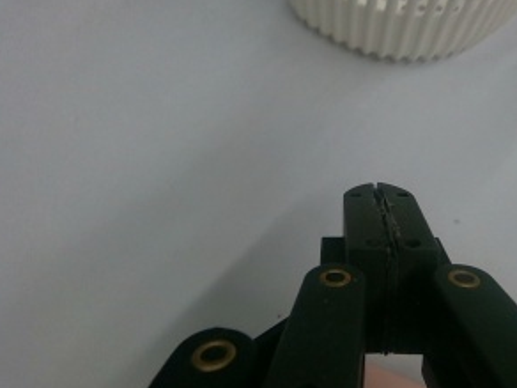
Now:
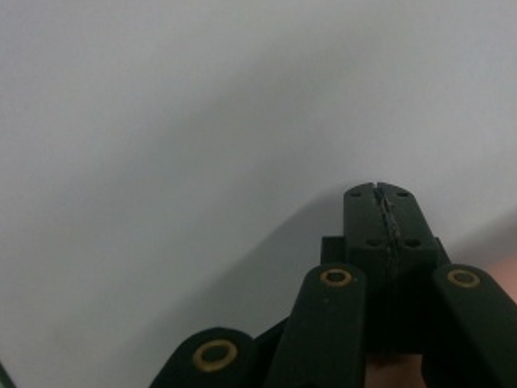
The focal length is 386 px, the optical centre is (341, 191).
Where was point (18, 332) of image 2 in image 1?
out of view
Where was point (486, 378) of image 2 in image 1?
on the gripper
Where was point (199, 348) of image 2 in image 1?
on the gripper
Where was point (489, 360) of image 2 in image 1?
on the gripper
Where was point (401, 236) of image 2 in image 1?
on the gripper
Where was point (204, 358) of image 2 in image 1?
on the gripper
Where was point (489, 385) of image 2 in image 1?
on the gripper
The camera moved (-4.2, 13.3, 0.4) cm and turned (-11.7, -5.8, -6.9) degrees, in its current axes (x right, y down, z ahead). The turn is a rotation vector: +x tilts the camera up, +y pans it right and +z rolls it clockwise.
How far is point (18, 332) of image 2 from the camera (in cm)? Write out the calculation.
In image 1: out of view, so can't triangulate
Depth by eye ~ 13.2 cm
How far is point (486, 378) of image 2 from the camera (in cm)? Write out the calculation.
In image 1: it moves with the camera, so can't triangulate
Depth by eye ~ 5.2 cm
